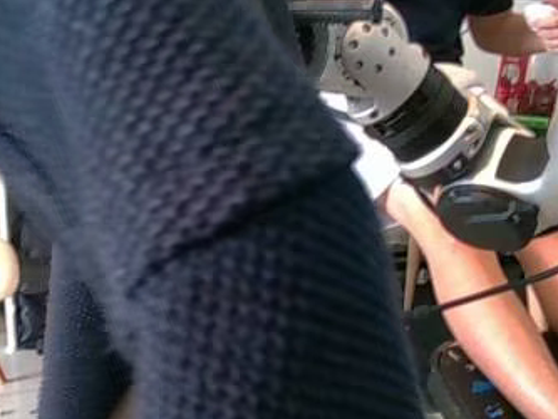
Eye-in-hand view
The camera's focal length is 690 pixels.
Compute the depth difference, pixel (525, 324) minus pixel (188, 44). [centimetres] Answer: 90.1 cm behind.
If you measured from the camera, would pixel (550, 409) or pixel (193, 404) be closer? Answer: Pixel (193, 404) is nearer.
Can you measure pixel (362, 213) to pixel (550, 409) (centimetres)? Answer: Just about 92.7 cm.
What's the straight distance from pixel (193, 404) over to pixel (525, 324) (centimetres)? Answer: They're about 98.4 cm apart.
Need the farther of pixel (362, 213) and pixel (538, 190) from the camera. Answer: Farther: pixel (538, 190)
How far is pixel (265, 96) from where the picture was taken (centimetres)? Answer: Maybe 9.2 cm.
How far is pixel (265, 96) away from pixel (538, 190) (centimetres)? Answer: 35.5 cm
